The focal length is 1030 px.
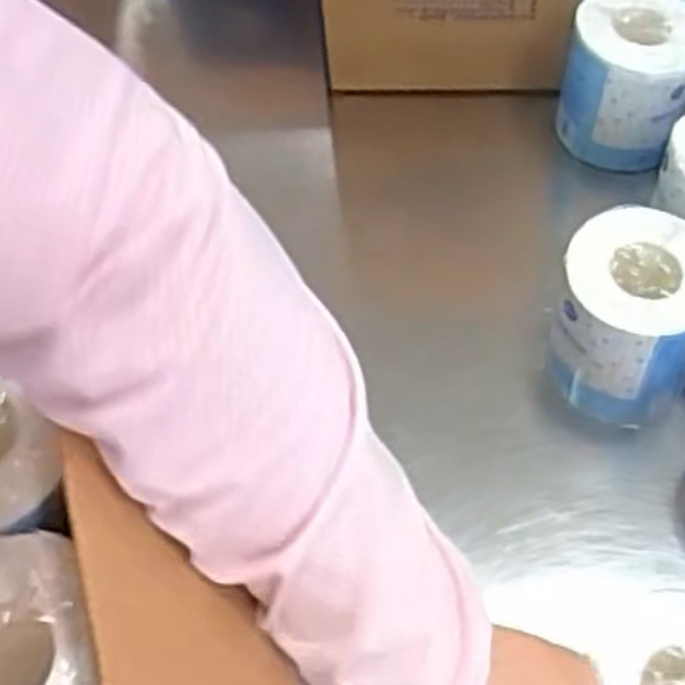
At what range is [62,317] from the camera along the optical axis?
0.927ft

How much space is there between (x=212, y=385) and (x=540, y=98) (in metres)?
0.645

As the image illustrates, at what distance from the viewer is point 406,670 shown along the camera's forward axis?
358 mm

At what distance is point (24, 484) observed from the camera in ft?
1.436

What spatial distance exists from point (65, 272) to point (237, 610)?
145mm

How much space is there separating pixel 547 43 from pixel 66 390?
0.633m

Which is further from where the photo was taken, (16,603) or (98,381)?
(16,603)

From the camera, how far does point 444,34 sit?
32.22 inches

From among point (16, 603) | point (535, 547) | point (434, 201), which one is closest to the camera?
point (16, 603)

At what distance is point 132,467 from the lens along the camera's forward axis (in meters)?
0.323

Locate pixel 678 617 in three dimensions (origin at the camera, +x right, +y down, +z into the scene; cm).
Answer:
(16.5, 13.5, 50.0)

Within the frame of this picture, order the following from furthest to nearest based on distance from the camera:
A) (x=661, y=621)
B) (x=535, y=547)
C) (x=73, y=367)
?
(x=535, y=547) > (x=661, y=621) > (x=73, y=367)

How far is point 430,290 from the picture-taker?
922mm

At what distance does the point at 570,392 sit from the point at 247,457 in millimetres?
405

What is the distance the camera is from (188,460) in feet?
1.032

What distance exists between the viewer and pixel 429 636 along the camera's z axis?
365mm

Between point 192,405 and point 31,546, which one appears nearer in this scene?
point 192,405

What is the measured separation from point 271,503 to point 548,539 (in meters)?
0.357

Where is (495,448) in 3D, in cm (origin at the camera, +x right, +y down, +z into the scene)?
(10.5, 7.2, 70.1)

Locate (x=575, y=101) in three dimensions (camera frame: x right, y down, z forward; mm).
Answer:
(183, -190, 788)

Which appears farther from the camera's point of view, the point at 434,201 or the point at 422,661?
the point at 434,201

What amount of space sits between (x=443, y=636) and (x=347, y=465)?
0.244ft

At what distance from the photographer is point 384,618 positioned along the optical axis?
0.356m
